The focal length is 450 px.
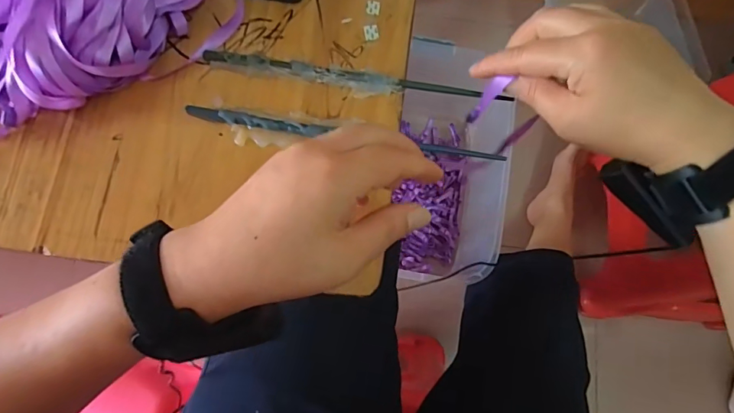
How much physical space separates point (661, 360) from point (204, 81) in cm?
95.5

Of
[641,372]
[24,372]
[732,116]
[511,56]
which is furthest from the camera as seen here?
[641,372]

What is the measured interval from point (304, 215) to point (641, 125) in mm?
195

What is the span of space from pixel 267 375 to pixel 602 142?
13.43 inches

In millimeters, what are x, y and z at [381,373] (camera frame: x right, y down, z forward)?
(15, 173, 464)

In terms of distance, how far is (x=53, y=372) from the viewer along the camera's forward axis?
0.714ft

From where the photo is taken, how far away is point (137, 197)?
320mm

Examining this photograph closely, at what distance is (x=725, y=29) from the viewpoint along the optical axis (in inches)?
43.59

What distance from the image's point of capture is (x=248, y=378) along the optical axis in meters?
0.419

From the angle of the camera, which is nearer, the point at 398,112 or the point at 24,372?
the point at 24,372

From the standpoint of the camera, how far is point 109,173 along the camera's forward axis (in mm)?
325

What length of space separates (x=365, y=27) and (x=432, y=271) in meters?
0.738

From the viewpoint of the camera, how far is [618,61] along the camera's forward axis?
252 millimetres

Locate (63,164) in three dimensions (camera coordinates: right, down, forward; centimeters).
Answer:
(-22.2, -3.0, 32.7)

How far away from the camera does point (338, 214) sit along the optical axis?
22.3cm

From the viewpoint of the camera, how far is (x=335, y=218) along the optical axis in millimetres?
223

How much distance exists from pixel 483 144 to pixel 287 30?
0.794 metres

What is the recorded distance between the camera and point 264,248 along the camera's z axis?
0.216 meters

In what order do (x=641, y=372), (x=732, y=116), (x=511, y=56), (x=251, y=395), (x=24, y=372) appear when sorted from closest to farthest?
(x=24, y=372)
(x=732, y=116)
(x=511, y=56)
(x=251, y=395)
(x=641, y=372)

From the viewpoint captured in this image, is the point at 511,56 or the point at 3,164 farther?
the point at 3,164

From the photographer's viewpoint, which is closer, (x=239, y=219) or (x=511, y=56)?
(x=239, y=219)

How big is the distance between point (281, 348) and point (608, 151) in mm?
323

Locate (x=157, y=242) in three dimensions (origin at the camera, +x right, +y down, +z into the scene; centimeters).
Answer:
(-11.0, 1.9, 23.5)
